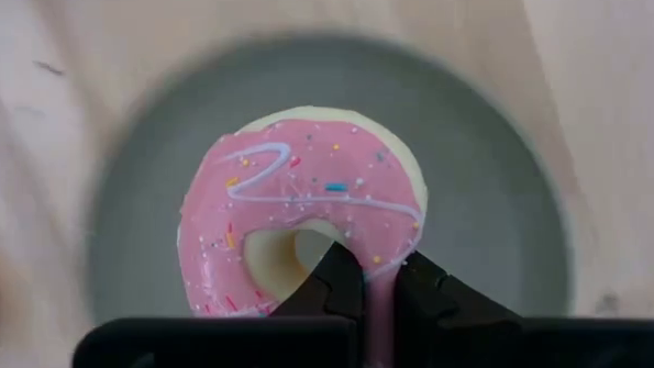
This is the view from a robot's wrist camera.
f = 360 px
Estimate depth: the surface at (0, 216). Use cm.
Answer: about 18.5 centimetres
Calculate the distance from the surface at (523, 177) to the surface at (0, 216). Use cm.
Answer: about 25.6 centimetres
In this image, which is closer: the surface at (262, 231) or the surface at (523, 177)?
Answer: the surface at (262, 231)
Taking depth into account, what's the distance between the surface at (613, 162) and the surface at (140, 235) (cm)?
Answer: about 21.4 centimetres
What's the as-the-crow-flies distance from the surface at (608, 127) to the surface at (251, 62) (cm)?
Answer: about 15.5 centimetres
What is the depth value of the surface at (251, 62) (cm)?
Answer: about 15.7 centimetres
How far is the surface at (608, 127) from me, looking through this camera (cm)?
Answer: about 14.6 centimetres
